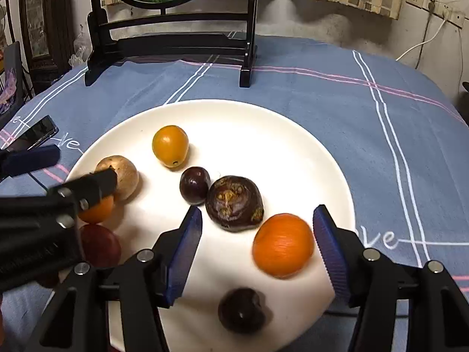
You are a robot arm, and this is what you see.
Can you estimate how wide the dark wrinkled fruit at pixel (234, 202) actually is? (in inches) 1.7in
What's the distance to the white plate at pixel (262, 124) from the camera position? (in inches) 9.6in
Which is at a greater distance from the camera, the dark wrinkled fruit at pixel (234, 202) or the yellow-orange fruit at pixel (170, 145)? The yellow-orange fruit
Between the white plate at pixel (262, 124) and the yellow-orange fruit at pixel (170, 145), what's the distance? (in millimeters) 97mm
